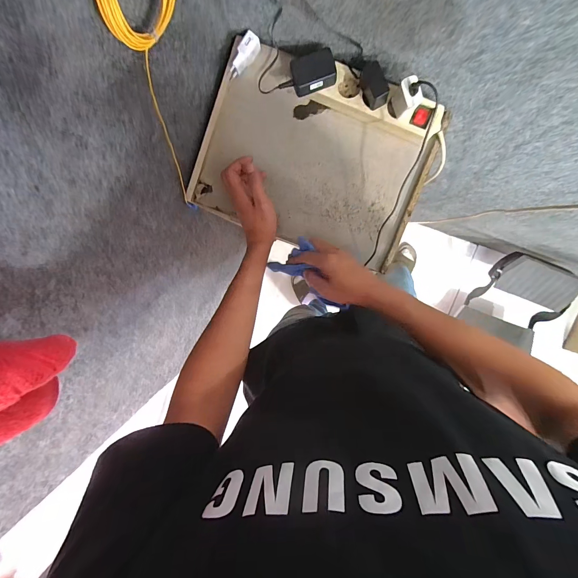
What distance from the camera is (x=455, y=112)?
1.720ft

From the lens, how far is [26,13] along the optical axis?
228 millimetres

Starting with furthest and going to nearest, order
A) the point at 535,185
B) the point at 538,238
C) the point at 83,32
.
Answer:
1. the point at 538,238
2. the point at 535,185
3. the point at 83,32

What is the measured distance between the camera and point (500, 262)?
113.1 cm

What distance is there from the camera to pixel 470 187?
808 millimetres

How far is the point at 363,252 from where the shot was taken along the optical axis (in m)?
0.56

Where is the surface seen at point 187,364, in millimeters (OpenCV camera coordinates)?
(-141, 105, 417)

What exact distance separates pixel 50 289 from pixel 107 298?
111 mm

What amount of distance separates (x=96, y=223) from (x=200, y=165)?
23.6 cm

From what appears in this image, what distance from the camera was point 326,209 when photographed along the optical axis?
1.805 feet

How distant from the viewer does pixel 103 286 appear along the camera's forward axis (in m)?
0.44

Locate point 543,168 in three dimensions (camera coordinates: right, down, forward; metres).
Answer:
(0.503, -0.238, 0.593)

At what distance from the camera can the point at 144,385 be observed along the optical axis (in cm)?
72.9

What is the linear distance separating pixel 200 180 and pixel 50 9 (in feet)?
1.04

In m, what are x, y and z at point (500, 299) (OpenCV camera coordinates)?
(0.955, 0.047, 1.355)

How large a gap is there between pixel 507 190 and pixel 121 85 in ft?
2.73

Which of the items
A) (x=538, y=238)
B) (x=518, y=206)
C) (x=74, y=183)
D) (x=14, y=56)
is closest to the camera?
(x=14, y=56)

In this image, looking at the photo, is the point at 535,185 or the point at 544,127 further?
the point at 535,185

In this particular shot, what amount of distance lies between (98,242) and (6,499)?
0.35 metres

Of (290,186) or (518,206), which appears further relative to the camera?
(518,206)

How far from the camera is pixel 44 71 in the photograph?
25.6cm

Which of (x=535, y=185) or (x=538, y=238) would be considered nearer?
(x=535, y=185)

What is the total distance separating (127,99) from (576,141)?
0.67 metres
